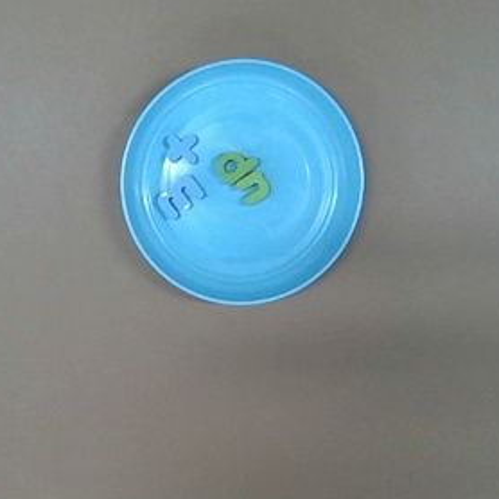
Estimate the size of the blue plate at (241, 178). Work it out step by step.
True size ~ 20.1 cm
Edges: (242, 60), (242, 304)
Size in pixels = 304 - 60 = 244 px
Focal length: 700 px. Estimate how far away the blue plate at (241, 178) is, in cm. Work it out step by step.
Depth = focal length * true size / size in pixels = 700 * 20.1 / 244 = 57.7 cm
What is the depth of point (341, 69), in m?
0.581
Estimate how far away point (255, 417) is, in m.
0.631
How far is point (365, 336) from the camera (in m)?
0.619
